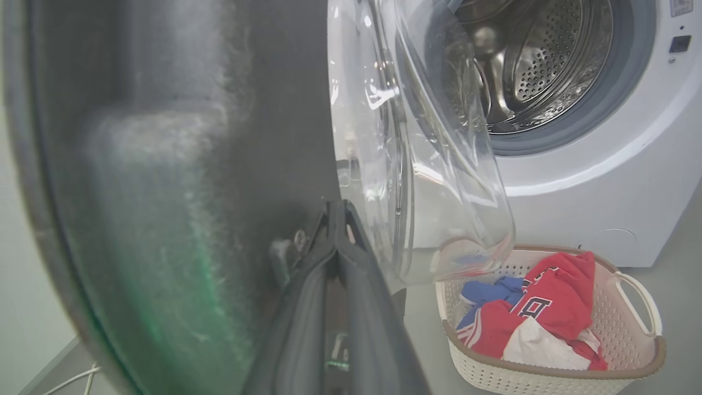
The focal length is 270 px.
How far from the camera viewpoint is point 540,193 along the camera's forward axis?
1.692 feet

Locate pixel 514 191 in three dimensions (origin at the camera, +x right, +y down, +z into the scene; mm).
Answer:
(332, 2, 534)

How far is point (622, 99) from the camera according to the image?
41.4cm

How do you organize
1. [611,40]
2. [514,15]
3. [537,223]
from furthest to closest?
[514,15] > [537,223] > [611,40]

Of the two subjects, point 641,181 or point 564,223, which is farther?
point 564,223

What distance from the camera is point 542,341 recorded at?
16.20 inches

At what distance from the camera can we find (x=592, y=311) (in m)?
0.470

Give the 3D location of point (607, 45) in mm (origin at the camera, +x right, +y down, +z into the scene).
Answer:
(413, -230, 401)

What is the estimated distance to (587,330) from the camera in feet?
1.501

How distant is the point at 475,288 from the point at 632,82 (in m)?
0.448

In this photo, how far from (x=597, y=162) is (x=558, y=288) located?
0.795 feet

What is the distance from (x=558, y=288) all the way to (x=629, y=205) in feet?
0.765

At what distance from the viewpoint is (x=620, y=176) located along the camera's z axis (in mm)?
460

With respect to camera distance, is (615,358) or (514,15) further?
(514,15)

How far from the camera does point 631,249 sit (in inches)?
21.14

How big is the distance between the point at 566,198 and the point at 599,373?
305mm

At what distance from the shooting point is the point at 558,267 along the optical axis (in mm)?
467

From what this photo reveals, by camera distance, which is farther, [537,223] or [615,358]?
[537,223]

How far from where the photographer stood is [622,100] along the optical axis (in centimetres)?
41.5

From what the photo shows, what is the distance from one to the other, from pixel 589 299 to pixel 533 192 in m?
0.208

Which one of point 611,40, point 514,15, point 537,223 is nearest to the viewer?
point 611,40

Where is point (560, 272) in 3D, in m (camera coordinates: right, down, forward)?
(0.386, 0.150, 0.475)

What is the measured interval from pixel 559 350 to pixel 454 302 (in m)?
0.181
